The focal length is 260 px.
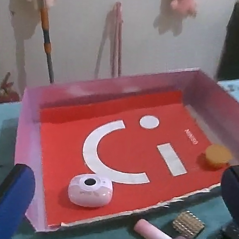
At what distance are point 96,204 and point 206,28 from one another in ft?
4.804

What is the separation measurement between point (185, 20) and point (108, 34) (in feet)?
1.544

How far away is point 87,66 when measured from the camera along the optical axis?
139.2 cm

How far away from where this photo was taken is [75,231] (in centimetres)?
26.6

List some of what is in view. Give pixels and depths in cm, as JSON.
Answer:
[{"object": "orange disc", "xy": [218, 155], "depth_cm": 34.2}, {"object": "pink-walled tray", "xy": [103, 85], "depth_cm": 42.1}, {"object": "silver studded clip", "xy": [187, 223], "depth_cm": 25.4}]

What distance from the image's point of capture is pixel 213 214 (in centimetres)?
28.6

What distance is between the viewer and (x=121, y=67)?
1461 mm

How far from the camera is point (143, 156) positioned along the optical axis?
14.57 inches

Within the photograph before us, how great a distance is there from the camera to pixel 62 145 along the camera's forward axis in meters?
0.380

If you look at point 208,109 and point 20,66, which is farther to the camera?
point 20,66

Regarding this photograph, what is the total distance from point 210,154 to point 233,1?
56.85 inches

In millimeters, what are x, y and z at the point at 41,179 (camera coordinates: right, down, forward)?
(-104, 81, 324)

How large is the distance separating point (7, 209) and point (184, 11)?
136.1 cm

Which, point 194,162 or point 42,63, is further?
point 42,63

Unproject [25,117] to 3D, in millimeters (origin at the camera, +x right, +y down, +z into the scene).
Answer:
(-136, -1, 355)

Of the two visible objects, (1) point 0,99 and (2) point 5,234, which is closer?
(2) point 5,234

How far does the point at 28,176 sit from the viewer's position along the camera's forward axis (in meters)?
0.112

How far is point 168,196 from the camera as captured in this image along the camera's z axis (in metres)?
0.307
